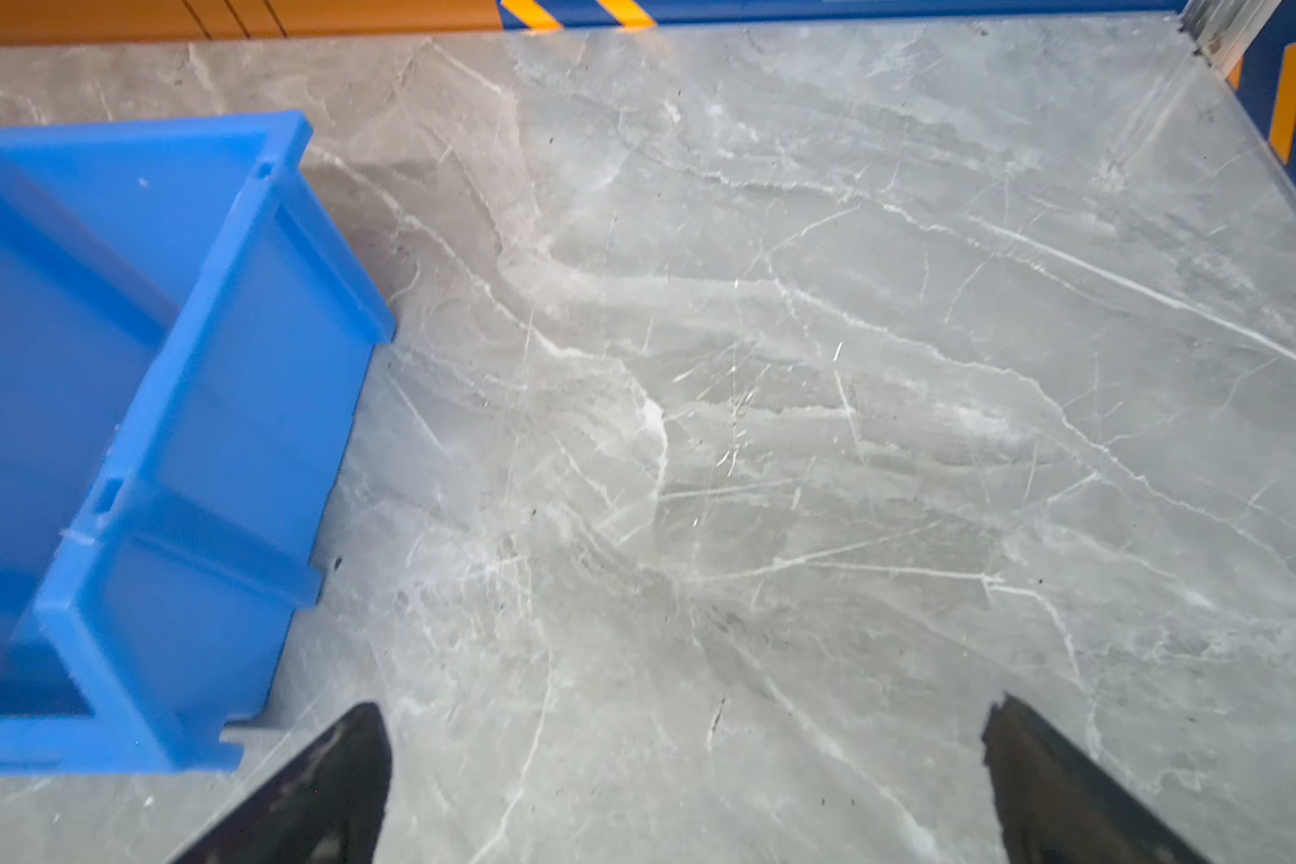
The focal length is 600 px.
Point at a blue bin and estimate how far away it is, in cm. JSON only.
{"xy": [119, 317], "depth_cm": 32.6}
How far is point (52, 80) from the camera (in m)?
0.500
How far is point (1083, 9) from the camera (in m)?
0.501
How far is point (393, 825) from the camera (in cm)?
23.1
